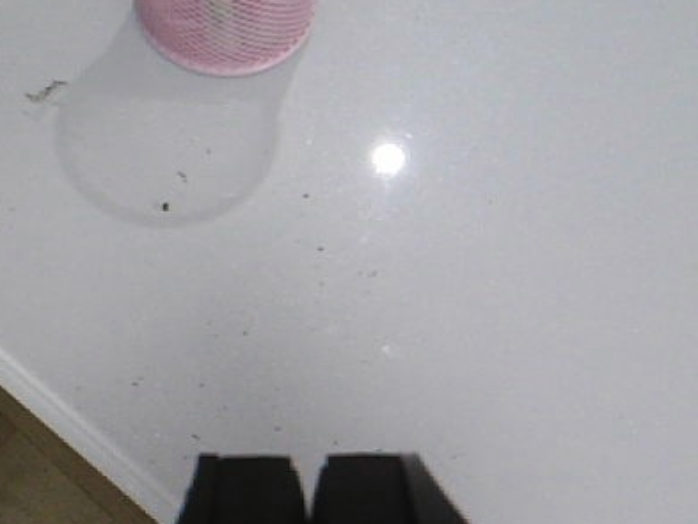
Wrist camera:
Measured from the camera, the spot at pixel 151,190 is 35.6 cm away.
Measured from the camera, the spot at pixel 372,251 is 35.6 cm away.
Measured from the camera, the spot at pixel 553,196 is 37.6 cm away.
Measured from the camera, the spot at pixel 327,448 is 32.0 cm away.
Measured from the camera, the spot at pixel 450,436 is 32.7 cm away.
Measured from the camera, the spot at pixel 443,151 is 37.9 cm away.
